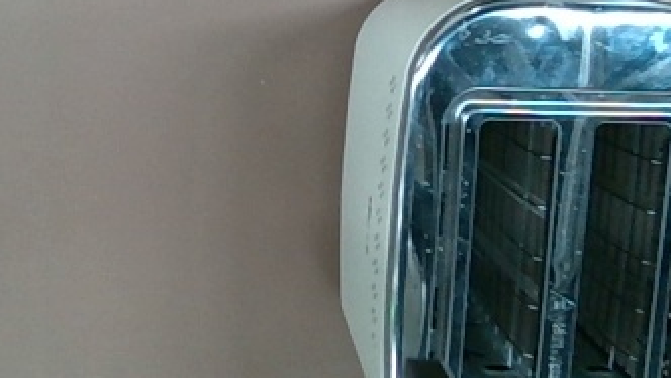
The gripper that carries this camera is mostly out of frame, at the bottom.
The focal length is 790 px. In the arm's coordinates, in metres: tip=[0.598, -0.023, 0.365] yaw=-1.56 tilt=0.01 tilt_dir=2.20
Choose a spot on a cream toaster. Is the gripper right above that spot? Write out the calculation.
Cream toaster: at (572, 57)
Going straight down, the gripper lands at: (213, 114)
Gap right in the picture ~ 0.162 m
Gap up in the picture ~ 0.051 m
Picture right, in the arm's axes = (cos(yaw), sin(yaw)) = (cos(-1.56), sin(-1.56)) = (0.011, -1.000)
Picture up, in the arm's axes = (-sin(yaw), cos(yaw)) = (1.000, 0.011)
Move = gap right * picture right + gap up * picture up = 0.162 * (0.011, -1.000) + 0.051 * (1.000, 0.011) = (0.053, -0.161) m
New position = tip + move = (0.598, -0.023) + (0.053, -0.161) = (0.651, -0.184) m
Distance to move = sqrt(0.053**2 + (-0.161)**2) = 0.169 m
Lined up (within 0.02 m)? 0.169 >= 0.02, so no
